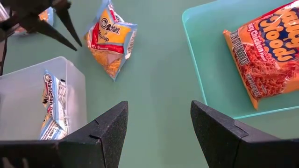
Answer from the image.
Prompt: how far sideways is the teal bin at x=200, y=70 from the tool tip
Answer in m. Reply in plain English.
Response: Compared with the fingertips, the teal bin at x=200, y=70 sits off to the side by 0.086 m to the right.

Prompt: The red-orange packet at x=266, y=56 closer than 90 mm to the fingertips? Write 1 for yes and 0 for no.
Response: 0

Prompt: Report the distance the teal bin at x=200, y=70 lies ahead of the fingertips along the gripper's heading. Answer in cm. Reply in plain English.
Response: Along where the gripper points, the separation between its tips and the teal bin at x=200, y=70 is 17.8 cm.

